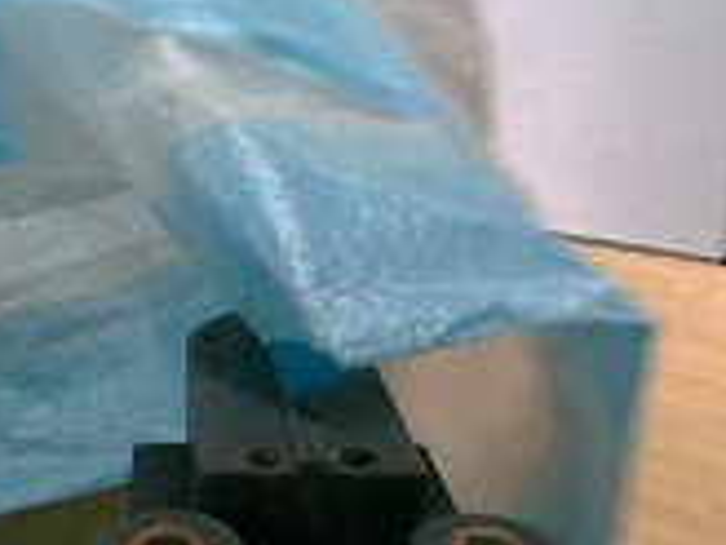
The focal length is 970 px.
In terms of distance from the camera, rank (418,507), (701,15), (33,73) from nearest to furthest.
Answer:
1. (418,507)
2. (33,73)
3. (701,15)

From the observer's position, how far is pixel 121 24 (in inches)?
4.61

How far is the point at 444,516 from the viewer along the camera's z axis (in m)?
0.09

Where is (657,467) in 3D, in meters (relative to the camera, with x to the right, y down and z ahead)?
(0.113, 0.077, 0.400)

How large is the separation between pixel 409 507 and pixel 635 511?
0.32 metres

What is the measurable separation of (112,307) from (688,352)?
40.0 cm

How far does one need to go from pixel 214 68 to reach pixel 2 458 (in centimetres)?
6.1

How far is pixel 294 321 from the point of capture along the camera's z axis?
0.10 meters

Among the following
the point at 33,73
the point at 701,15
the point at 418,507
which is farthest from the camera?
the point at 701,15

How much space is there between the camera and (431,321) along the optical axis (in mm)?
97

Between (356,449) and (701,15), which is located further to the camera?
(701,15)

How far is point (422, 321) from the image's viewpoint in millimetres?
97

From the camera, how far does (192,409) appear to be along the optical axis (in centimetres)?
8.9

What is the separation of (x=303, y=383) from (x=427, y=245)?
0.02 metres

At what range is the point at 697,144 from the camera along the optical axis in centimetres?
185.0

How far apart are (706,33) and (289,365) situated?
1819mm

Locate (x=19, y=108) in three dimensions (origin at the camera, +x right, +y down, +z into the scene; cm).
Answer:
(-4.6, -2.2, 12.6)

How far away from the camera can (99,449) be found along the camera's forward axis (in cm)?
12.8

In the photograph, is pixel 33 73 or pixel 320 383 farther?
pixel 33 73

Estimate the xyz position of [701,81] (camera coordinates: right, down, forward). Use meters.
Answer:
(0.566, -0.322, 1.810)

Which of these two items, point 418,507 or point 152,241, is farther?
point 152,241

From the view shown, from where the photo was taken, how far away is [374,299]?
0.10 meters

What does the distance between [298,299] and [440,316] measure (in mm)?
14
